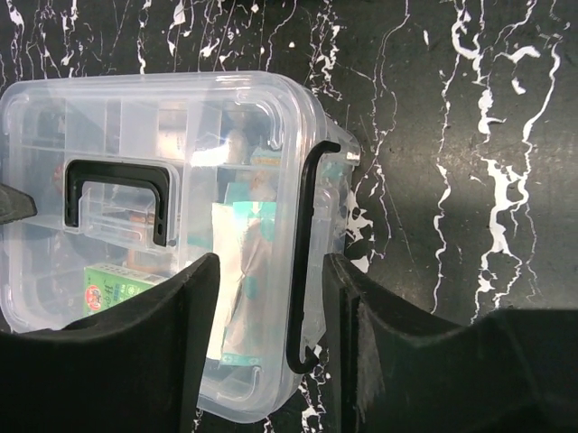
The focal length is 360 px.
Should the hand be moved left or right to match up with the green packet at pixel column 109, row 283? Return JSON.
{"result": "left"}
